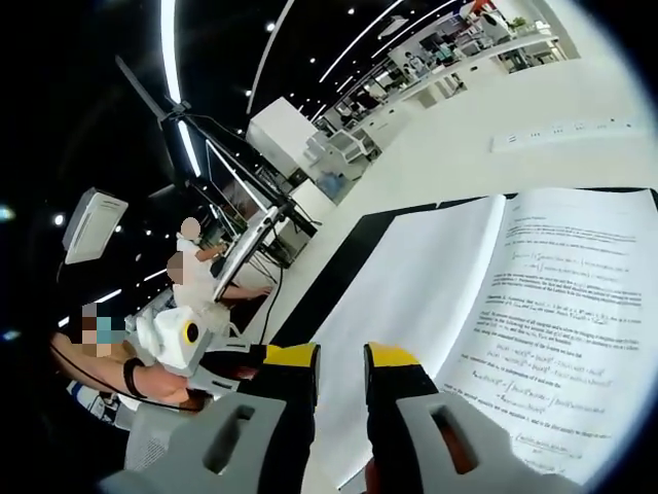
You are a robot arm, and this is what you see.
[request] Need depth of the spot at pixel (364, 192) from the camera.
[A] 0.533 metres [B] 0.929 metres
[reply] [A] 0.533 metres
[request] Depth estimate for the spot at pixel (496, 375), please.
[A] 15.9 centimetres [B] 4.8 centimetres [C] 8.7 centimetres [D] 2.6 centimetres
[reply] [C] 8.7 centimetres
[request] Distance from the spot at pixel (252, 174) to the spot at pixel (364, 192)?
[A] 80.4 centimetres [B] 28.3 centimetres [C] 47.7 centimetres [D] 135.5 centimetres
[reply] [B] 28.3 centimetres
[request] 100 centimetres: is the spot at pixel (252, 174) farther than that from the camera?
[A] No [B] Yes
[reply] [A] No
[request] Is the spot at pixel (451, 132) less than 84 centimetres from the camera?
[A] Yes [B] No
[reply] [A] Yes
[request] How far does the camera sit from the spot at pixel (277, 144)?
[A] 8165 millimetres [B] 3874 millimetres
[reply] [B] 3874 millimetres
